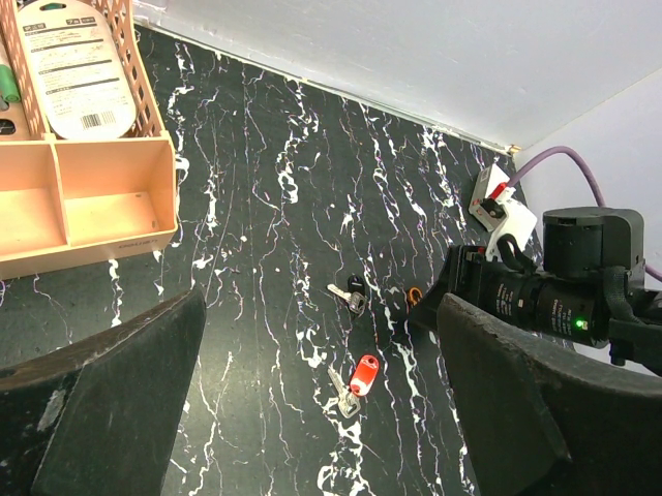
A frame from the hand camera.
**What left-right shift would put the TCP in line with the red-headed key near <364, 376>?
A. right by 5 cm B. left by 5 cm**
A.

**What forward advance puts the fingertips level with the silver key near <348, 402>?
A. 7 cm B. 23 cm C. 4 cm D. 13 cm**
A.

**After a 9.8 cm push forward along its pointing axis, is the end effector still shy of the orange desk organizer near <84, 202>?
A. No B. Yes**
B.

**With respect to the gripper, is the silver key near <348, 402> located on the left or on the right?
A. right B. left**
A.

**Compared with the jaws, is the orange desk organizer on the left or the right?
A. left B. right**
A.

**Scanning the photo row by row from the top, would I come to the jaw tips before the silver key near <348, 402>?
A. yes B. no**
A.

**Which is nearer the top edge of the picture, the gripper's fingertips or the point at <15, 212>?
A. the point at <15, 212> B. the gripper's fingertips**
A.

